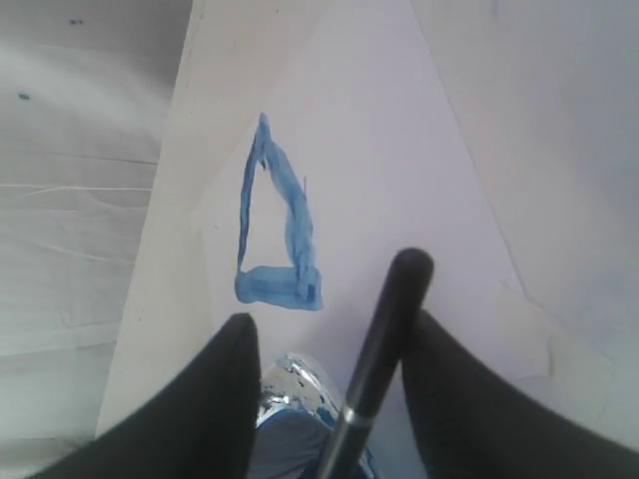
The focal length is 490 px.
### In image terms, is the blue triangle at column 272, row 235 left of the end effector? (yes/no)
Yes

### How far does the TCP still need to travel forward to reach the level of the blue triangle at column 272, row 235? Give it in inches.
The axial distance from the jaws to the blue triangle at column 272, row 235 is 8.3 in.

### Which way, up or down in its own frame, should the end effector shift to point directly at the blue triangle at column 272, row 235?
In gripper coordinates, the vertical direction toward the blue triangle at column 272, row 235 is down.

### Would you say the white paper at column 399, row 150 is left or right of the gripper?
For alignment with the white paper at column 399, row 150, the direction of travel is right.

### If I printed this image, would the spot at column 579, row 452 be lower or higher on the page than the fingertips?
The spot at column 579, row 452 is lower in the image.

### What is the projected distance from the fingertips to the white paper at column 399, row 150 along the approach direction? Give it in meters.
Looking down the gripper's axis, the fingertips are behind the white paper at column 399, row 150 by 0.121 m.

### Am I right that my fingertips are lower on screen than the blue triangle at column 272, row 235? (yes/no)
Yes.

